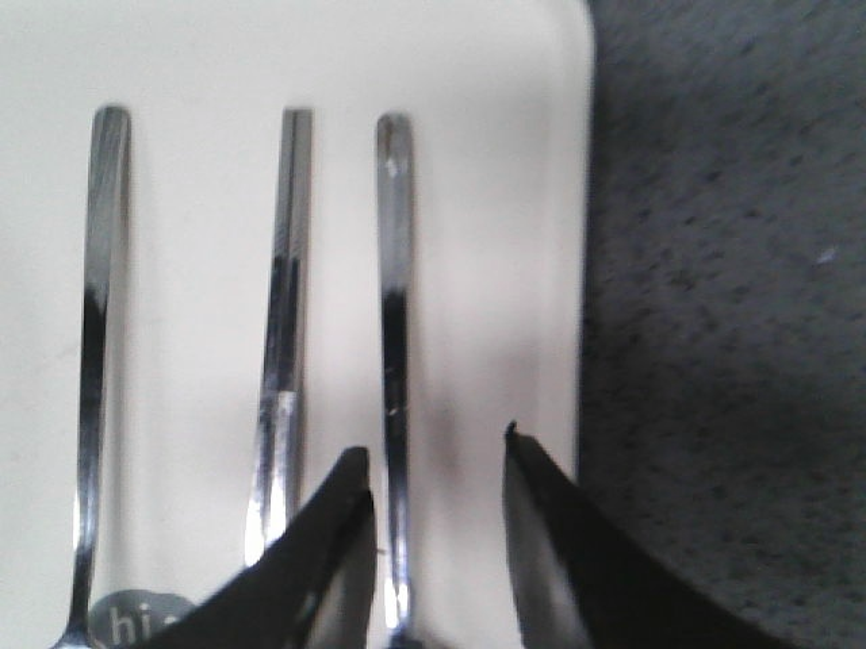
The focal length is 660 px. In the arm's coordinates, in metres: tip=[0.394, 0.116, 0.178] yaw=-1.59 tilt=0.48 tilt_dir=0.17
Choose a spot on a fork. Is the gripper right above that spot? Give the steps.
Fork: at (110, 145)
Going straight down, the gripper lands at: (465, 454)
Offset right in the image ≈ -0.097 m
Offset up in the image ≈ 0.086 m
Image right, in the arm's axes = (cos(yaw), sin(yaw)) = (cos(-1.59), sin(-1.59)) = (-0.019, -1.000)
Image up, in the arm's axes = (-sin(yaw), cos(yaw)) = (1.000, -0.019)
Move = offset right · image right + offset up · image up = -0.097 · (-0.019, -1.000) + 0.086 · (1.000, -0.019) = (0.088, 0.095) m
Goal = tip + move = (0.394, 0.116) + (0.088, 0.095) = (0.482, 0.211) m
Distance to move = √(0.088² + 0.095²) = 0.129 m
Lined up (within 0.02 m)? 0.129 ≥ 0.02, so no
